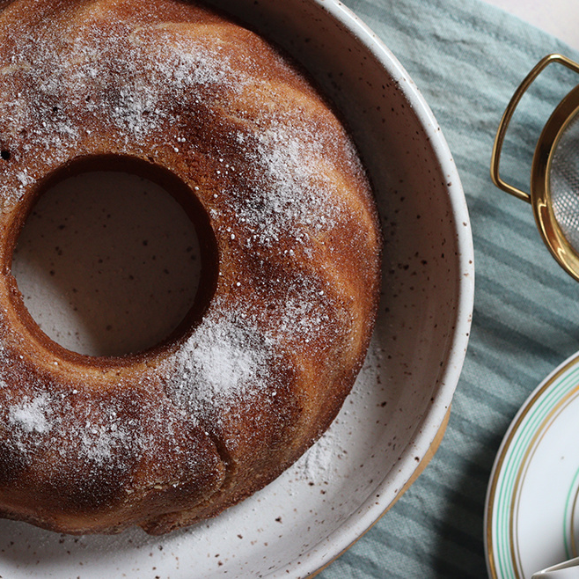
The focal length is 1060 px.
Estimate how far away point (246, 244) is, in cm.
31.4
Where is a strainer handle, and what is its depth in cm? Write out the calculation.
Position in the image: (510, 113)
Endpoints: (494, 182), (554, 54)
Apparent size = sqrt((554 - 494)^2 + (182 - 54)^2) = 141 px
Real size: about 4.8 cm
Distance from the camera = focal length * real size / apparent size = 1060 * 4.8 / 141 = 36.1 cm
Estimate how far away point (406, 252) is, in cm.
35.9
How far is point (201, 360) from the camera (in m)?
0.313
